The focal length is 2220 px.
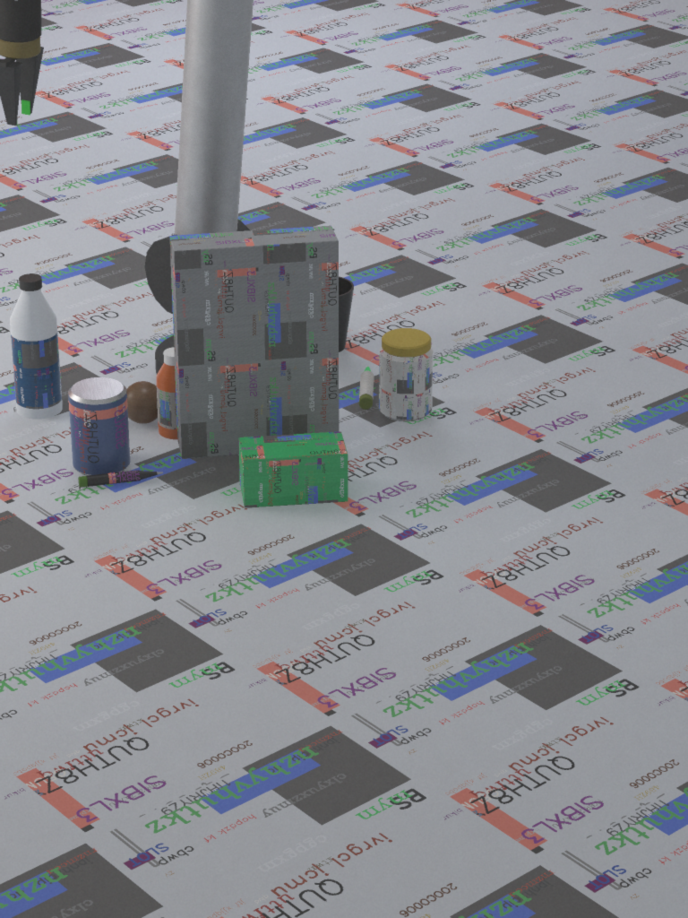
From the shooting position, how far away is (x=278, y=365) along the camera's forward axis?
9.322 feet

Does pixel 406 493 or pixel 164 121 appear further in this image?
pixel 164 121

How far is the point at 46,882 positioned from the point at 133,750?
0.226m

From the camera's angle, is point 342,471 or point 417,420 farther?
point 417,420

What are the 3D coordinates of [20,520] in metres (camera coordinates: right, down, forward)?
(-0.399, 0.076, 2.734)

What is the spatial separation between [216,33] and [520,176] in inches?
43.58

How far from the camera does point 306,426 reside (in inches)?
113.70

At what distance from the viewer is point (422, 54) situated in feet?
14.619

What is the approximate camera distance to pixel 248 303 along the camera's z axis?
2795 millimetres

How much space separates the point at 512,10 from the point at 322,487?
2.244 meters

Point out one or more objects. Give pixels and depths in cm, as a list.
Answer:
- ball (142,402): 293.7 cm
- jar (406,375): 293.9 cm

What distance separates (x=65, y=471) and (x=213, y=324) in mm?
271

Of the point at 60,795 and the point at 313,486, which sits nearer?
the point at 60,795

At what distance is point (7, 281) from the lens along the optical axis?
3.411 metres

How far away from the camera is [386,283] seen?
11.157ft

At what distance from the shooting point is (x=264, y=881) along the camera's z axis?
2.103 metres

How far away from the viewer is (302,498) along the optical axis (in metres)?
2.765

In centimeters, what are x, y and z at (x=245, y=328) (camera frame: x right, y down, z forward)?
(-12.5, -16.5, 281.0)
